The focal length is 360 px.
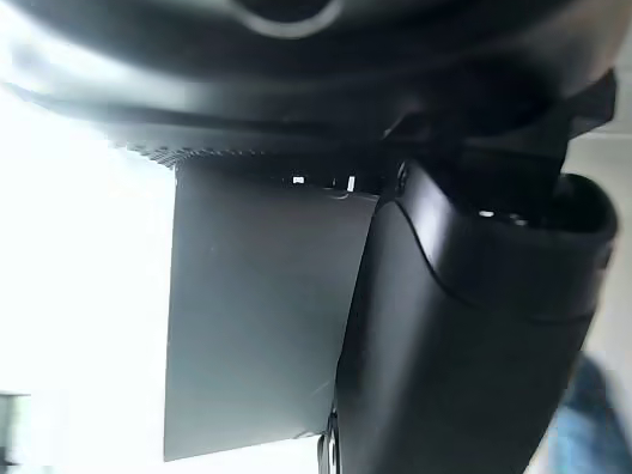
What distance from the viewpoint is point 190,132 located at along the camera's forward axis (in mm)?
58

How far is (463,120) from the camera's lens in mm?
55

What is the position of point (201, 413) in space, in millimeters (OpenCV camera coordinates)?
(-29, 45, 92)

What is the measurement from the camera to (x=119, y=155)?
7.0cm

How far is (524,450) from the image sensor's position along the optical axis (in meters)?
0.067

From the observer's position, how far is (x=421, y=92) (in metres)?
0.051

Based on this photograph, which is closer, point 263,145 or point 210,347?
point 263,145

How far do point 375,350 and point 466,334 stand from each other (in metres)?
0.019

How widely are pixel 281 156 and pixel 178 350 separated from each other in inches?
2.09

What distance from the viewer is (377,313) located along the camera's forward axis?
0.227ft

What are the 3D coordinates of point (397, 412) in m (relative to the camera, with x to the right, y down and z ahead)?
(0.014, 0.031, 0.064)

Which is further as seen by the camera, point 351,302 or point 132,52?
point 351,302

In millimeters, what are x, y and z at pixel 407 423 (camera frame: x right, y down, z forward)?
(16, 33, 64)

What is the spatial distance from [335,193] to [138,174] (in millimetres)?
46

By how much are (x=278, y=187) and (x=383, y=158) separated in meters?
0.029

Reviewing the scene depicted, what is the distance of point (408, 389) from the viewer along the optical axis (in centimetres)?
6.2

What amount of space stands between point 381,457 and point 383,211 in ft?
0.154

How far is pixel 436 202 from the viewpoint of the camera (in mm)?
54

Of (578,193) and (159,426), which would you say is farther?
(159,426)

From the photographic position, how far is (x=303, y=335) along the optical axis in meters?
0.090

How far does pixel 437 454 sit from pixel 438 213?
0.046m
